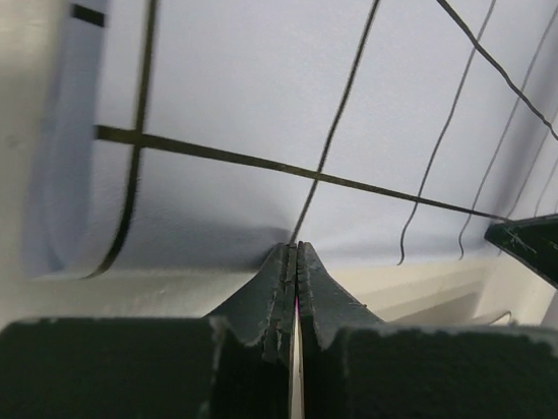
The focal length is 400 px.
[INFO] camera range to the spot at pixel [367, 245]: 19.2 centimetres.
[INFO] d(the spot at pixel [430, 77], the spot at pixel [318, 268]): 11.5 centimetres.
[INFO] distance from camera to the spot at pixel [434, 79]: 17.9 centimetres.
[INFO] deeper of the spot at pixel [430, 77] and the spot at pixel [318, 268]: The spot at pixel [430, 77].
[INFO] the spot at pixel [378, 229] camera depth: 19.4 centimetres.
